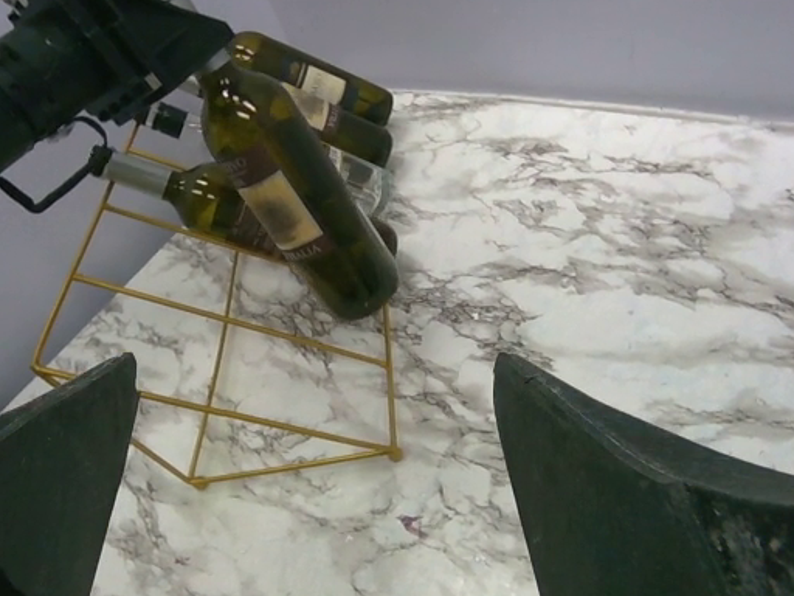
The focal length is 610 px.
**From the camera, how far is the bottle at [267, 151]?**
42.8 centimetres

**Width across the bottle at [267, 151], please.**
6.8 centimetres

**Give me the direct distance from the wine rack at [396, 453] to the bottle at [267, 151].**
26.0 centimetres

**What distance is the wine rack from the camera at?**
49.7 centimetres

